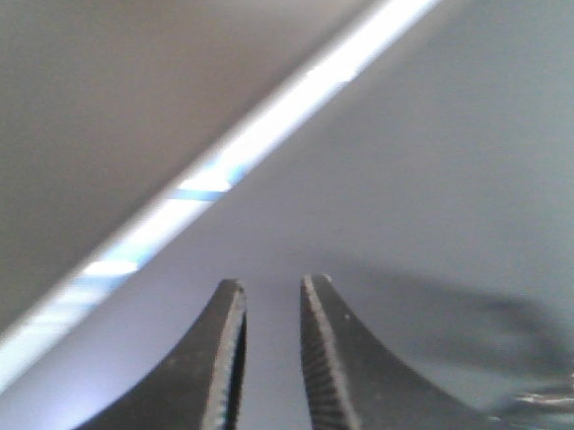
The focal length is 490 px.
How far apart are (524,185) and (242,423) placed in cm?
27.0

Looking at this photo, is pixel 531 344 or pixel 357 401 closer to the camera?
pixel 357 401

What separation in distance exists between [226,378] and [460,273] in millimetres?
328

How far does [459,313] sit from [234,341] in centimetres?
33.0

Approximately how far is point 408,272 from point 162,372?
30.7 cm

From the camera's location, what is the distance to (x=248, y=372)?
354mm

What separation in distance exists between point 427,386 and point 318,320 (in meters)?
0.027

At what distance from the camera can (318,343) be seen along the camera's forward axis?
0.094 meters

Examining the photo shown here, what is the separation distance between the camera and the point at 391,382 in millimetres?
74

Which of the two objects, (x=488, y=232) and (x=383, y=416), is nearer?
(x=383, y=416)

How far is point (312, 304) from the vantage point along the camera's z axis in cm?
10.3

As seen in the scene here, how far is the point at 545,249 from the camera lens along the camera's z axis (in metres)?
0.383

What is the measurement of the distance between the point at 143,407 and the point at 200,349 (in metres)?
0.018

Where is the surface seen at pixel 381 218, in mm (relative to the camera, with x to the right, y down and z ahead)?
(67, 2, 348)

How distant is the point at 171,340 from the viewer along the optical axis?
0.353 metres

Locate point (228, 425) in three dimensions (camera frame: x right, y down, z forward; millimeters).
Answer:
(-9, 33, 79)

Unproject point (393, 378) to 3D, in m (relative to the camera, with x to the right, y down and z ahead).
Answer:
(0.016, 0.025, 0.076)

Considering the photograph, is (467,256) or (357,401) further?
(467,256)

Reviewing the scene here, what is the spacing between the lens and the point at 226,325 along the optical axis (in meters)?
0.093

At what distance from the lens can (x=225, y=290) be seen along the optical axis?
11.6cm

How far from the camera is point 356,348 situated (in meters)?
0.085
